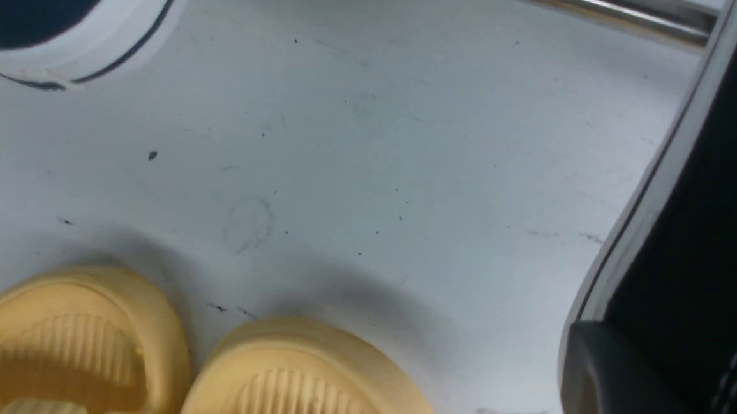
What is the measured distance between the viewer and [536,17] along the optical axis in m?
0.217

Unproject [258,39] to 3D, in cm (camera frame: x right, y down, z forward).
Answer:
(-4.4, -6.8, 23.9)

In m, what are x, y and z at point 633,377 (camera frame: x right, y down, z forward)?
(0.039, 0.025, 0.083)

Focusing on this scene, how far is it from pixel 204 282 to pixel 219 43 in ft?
0.320

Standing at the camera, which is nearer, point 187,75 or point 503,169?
point 503,169

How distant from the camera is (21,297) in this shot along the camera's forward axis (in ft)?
0.702

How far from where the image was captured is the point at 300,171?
22.7 cm

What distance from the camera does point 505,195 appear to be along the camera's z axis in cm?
21.0

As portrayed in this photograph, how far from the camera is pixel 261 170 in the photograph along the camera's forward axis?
230mm

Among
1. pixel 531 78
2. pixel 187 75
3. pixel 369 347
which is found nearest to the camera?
pixel 369 347

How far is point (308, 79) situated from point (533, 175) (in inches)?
3.74

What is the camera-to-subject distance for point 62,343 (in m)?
0.222

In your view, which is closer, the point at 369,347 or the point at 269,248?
the point at 369,347

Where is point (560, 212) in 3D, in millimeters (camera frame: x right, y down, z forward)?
(69, 2, 205)

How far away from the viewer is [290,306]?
22.0 cm

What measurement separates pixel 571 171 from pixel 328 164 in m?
0.090

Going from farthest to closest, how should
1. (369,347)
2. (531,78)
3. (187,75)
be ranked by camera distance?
(187,75) → (531,78) → (369,347)

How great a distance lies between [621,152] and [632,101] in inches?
0.75

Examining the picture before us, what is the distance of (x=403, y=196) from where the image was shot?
0.217 m

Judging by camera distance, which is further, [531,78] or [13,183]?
[13,183]

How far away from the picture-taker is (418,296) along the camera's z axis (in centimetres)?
21.2

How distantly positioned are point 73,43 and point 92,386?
0.131 metres

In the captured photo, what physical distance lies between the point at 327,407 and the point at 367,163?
0.295 ft
